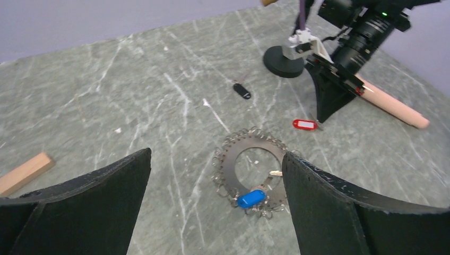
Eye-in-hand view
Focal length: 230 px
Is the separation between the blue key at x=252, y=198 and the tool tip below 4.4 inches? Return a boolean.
false
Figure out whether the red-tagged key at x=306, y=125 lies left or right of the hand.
right
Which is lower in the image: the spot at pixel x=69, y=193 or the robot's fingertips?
the spot at pixel x=69, y=193
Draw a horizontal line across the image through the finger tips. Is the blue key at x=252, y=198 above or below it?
below
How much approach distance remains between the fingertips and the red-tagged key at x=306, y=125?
~9.0 inches
